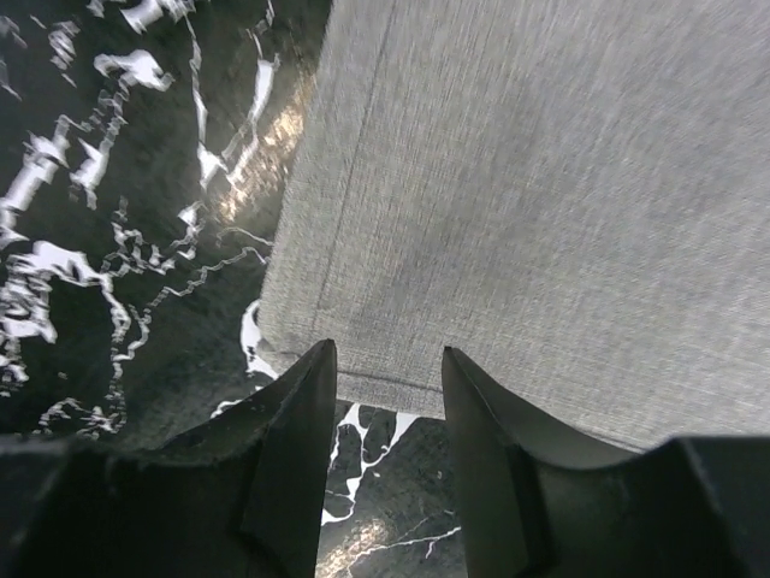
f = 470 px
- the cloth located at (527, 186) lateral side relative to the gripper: right
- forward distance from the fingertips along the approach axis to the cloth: 4.3 cm
